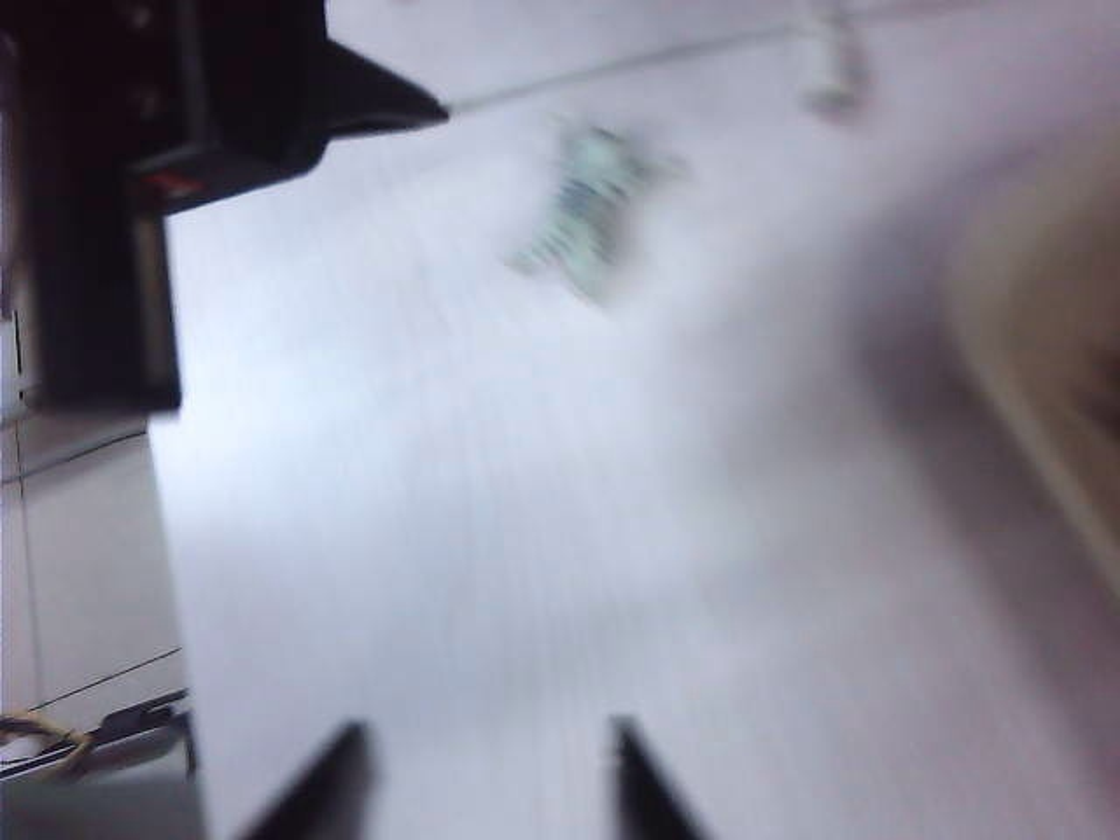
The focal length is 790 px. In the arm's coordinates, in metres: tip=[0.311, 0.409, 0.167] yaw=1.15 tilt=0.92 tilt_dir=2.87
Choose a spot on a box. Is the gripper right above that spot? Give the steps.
Box: pixel (1033, 368)
Where the gripper would land: (631, 721)
Offset right in the image ≈ 0.109 m
Offset up in the image ≈ 0.092 m
Image right, in the arm's axes = (cos(yaw), sin(yaw)) = (cos(1.15), sin(1.15)) = (0.408, 0.913)
Image up, in the arm's axes = (-sin(yaw), cos(yaw)) = (-0.913, 0.408)
Move = offset right * image right + offset up * image up = 0.109 * (0.408, 0.913) + 0.092 * (-0.913, 0.408) = (-0.040, 0.137) m
Target = tip + move = (0.311, 0.409) + (-0.040, 0.137) = (0.271, 0.546) m
Length of the move = sqrt((-0.040)^2 + 0.137^2) = 0.143 m
Lined up (within 0.02 m)? 0.143 >= 0.02, so no
